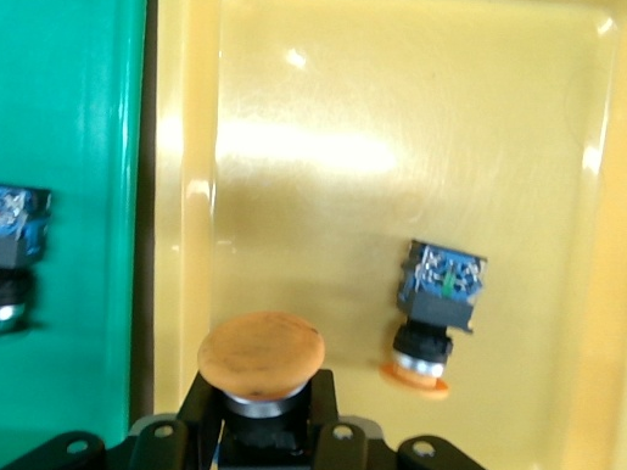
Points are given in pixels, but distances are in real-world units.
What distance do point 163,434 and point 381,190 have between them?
18.0cm

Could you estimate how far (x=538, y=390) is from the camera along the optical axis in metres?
0.29

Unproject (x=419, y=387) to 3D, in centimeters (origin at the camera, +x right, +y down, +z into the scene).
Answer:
(5.5, 8.0, 24.9)

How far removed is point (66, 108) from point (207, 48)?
0.08 meters

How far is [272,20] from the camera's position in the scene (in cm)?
24.4

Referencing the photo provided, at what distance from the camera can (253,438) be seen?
0.445ft

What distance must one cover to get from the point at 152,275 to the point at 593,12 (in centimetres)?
27.8

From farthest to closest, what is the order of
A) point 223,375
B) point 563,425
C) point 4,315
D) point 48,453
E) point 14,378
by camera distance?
1. point 563,425
2. point 14,378
3. point 4,315
4. point 223,375
5. point 48,453

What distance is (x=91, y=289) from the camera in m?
0.25

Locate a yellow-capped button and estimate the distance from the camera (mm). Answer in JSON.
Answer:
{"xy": [261, 359], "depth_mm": 138}

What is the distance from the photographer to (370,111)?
255mm

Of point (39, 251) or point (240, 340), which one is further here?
point (39, 251)

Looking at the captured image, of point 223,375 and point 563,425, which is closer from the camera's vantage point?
point 223,375

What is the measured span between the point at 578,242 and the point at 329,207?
0.484 feet

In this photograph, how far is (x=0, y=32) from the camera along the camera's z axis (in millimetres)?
232

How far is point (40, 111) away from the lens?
0.24 m

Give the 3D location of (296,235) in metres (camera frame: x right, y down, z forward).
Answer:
(-0.010, 0.000, 0.261)

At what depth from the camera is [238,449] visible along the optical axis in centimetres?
13.7
